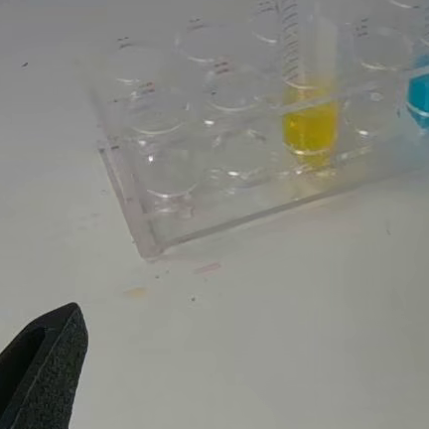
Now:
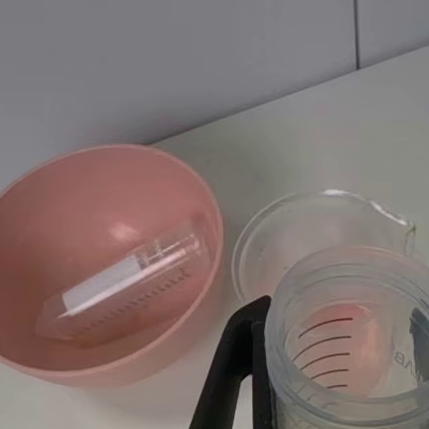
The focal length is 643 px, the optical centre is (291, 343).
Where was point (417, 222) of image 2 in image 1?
out of view
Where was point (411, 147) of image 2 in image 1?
out of view
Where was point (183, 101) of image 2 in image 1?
out of view
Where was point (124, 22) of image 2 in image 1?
out of view
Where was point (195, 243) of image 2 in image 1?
out of view
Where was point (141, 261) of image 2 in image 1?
out of view
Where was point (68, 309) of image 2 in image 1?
out of view
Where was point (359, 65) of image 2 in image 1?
out of view
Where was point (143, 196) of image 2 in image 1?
out of view
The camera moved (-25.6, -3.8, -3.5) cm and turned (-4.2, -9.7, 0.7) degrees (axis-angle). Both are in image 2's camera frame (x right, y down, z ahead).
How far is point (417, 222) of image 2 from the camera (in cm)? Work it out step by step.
In image 1: out of view, so can't triangulate
Depth ≈ 42.1 cm
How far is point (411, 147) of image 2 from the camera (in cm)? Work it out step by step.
In image 1: out of view, so can't triangulate
Depth ≈ 44.8 cm
